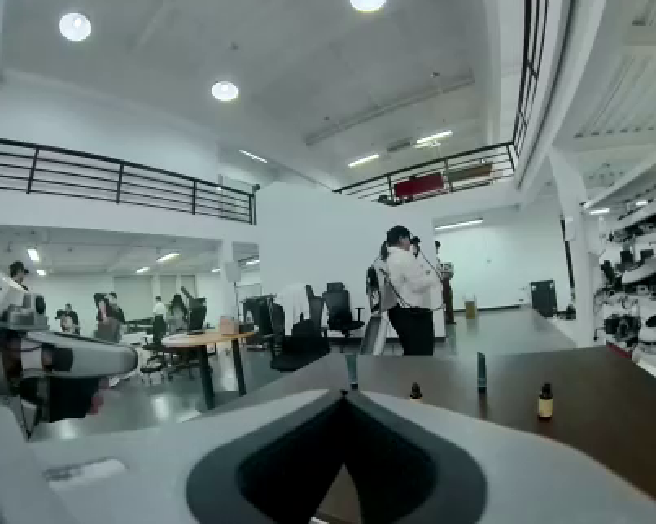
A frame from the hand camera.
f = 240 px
- What's the depth to the point at x=274, y=91? (in metres)
- 5.33 metres.
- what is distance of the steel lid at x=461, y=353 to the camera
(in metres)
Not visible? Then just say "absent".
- absent
- Find an amber bottle. Give the pixel, then the depth in metres. Not visible? Then just say "absent".
- x=544, y=404, 0.34 metres
